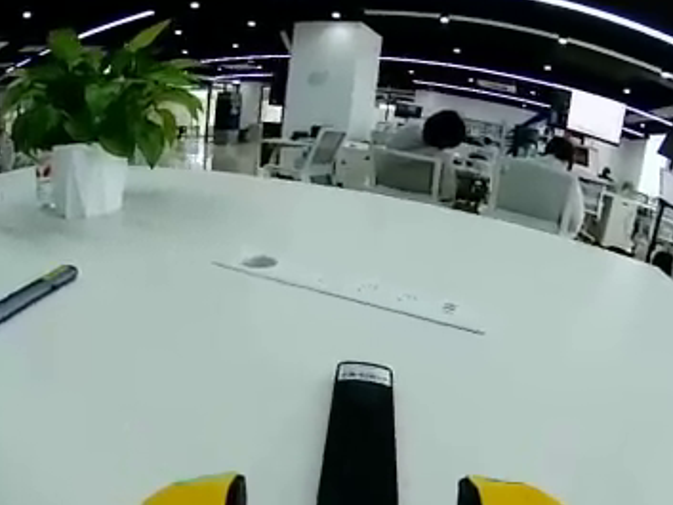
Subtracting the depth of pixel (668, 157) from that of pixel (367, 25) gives 3.18m.
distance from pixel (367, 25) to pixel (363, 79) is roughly 1.02m
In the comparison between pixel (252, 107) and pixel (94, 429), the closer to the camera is pixel (94, 429).
